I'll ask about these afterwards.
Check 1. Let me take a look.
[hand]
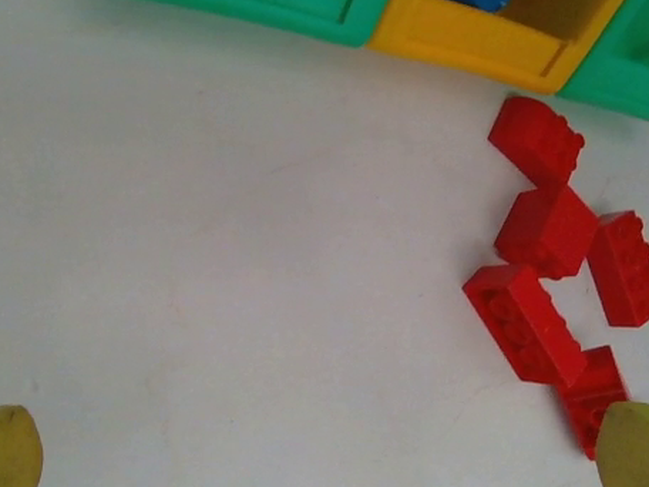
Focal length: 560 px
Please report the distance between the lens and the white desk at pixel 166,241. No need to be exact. 22 centimetres or so.
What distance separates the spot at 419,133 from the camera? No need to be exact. Approximately 29 centimetres.
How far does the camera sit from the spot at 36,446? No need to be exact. Roughly 10 centimetres.
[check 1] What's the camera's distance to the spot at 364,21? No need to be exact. Its depth is about 23 centimetres.
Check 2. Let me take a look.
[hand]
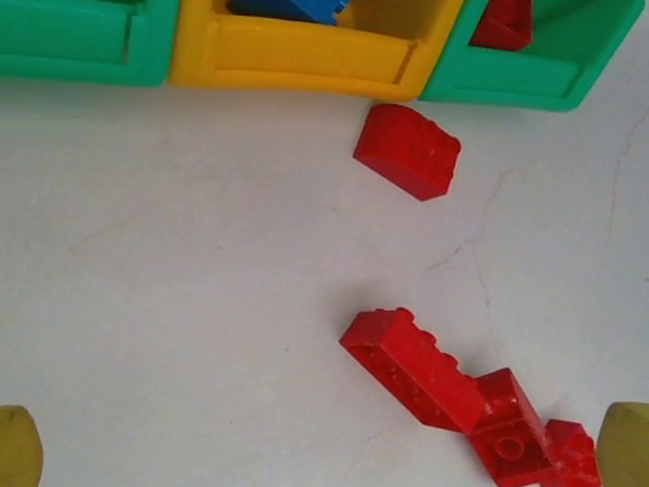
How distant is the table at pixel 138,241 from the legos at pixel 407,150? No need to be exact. Around 13 centimetres, point to point.
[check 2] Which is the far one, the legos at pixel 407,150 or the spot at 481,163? It would be the spot at 481,163.
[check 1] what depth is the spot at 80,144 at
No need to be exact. The depth is 21 centimetres.
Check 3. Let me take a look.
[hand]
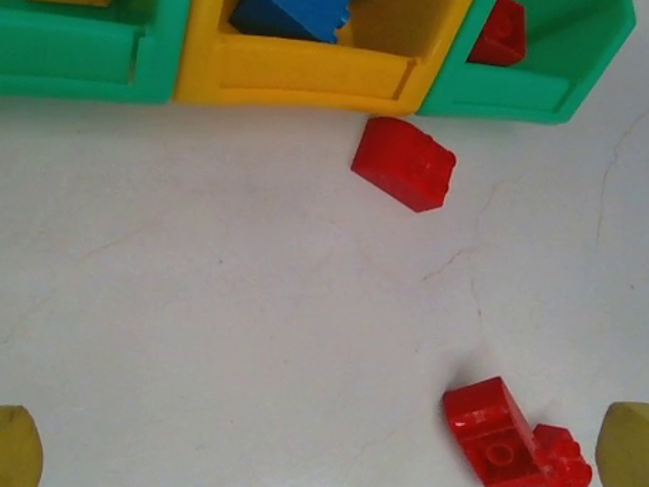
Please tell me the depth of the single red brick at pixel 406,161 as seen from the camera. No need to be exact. The depth is 28 centimetres.
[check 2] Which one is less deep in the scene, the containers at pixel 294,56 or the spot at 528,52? That's the containers at pixel 294,56.
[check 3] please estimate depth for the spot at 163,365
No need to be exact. Close to 22 centimetres.
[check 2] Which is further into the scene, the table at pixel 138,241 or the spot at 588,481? the spot at 588,481
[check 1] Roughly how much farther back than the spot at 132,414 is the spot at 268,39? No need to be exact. Estimated 4 centimetres.
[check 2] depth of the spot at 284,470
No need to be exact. I'd estimate 24 centimetres.
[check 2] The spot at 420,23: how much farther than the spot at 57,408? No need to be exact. Roughly 5 centimetres farther from the camera.
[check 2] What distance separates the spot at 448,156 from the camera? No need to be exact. The spot at 448,156 sits about 28 centimetres away.
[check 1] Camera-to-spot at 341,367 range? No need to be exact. The spot at 341,367 sits about 25 centimetres away.
